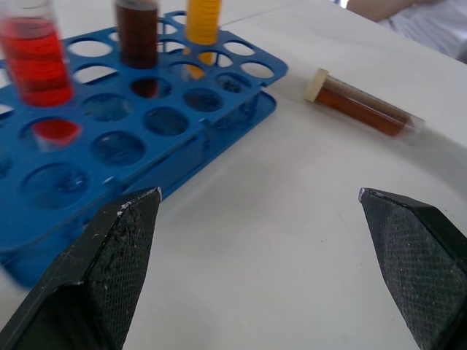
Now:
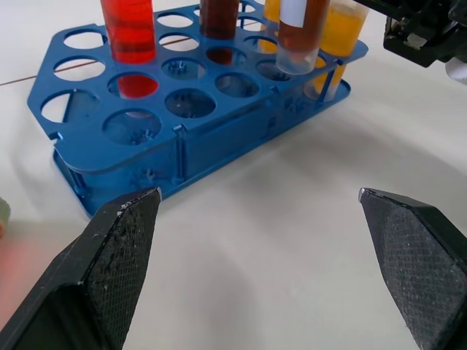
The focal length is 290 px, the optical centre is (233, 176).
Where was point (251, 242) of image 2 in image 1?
[198, 280]
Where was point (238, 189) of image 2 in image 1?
[180, 225]
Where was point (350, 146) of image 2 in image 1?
[282, 162]
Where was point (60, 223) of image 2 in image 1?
out of view
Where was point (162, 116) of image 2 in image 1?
[89, 168]
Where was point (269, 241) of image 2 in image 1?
[216, 276]
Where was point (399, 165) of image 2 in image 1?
[326, 176]
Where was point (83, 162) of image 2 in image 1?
[1, 240]
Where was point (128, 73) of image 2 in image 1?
[42, 118]
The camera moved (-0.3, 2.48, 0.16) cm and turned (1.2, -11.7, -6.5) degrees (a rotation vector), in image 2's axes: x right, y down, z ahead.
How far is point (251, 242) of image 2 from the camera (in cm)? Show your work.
In image 1: (198, 280)
Lens distortion: small
Without the rotation = (198, 280) rotated by (-1.2, 11.7, 6.5) degrees = (245, 285)
Shift in y = 285 - 242 = 43 px
Pixels from centre = 285 - 176 = 109 px
Depth = (focal length * move down - pixels from centre * move ahead) / shift = (290 * 2.48 - 109 * 0.16) / 43 = (719.2 - 17.44) / 43 = 701.76 / 43 = 16.3 cm
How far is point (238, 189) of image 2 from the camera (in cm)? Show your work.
In image 1: (180, 225)
Lens distortion: small
Without the rotation = (180, 225) rotated by (-1.2, 11.7, 6.5) degrees = (234, 227)
Shift in y = 227 - 189 = 38 px
Pixels from centre = 227 - 176 = 51 px
Depth = (focal length * move down - pixels from centre * move ahead) / shift = (290 * 2.48 - 51 * 0.16) / 38 = (719.2 - 8.16) / 38 = 711.04 / 38 = 18.7 cm
